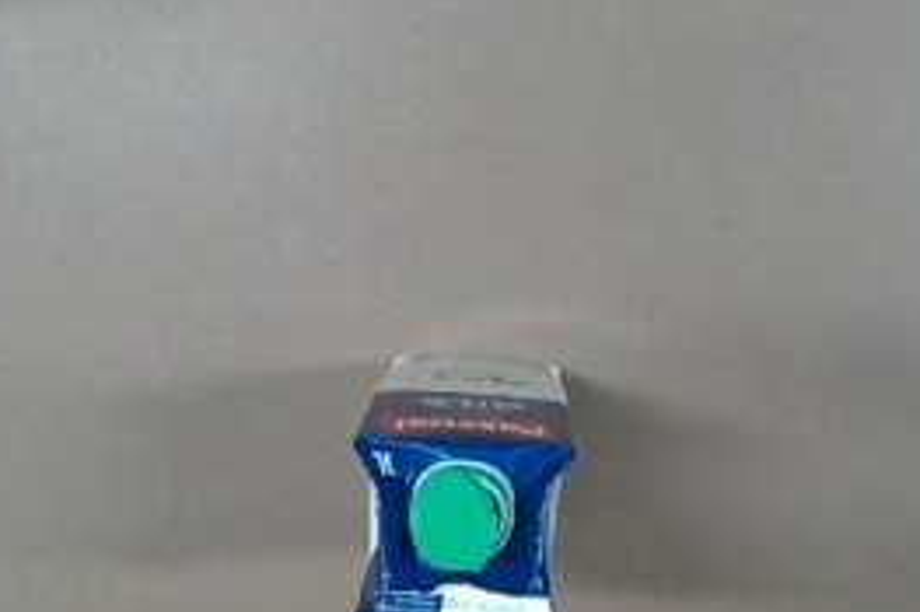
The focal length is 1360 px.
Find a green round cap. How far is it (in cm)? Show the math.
Position in the image: (463, 501)
Edge pixels: (463, 463), (463, 571)
Span in the image = 571 - 463 = 108 px
True span ≈ 3.3 cm
Depth = focal length · true span / span in the image = 1360 · 3.3 / 108 = 41.6 cm
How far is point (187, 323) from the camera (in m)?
0.619
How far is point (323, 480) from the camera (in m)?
0.629
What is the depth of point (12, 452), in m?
0.630
